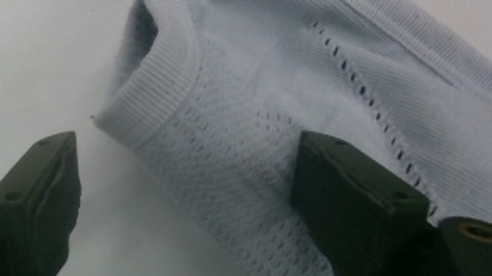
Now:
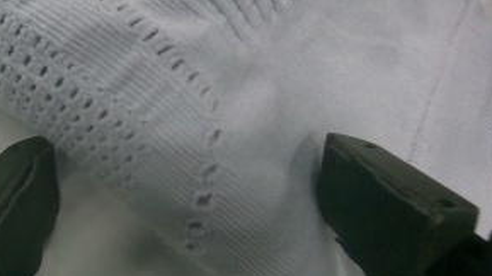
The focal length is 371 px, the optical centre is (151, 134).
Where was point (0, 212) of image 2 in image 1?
on the gripper
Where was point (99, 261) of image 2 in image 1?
out of view
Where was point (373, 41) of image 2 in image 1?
out of view
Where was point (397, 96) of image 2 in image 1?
out of view
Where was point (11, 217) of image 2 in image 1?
on the gripper
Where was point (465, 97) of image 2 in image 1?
out of view
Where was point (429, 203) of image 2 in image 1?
on the gripper
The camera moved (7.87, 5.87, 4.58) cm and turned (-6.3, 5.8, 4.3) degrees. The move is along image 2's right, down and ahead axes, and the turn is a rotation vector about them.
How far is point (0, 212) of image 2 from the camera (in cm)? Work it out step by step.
Match in image 1: it moves with the camera, so can't triangulate
Estimated depth ≈ 6.4 cm
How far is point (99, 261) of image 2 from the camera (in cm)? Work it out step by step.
Match in image 1: out of view, so can't triangulate
Estimated depth ≈ 10.2 cm
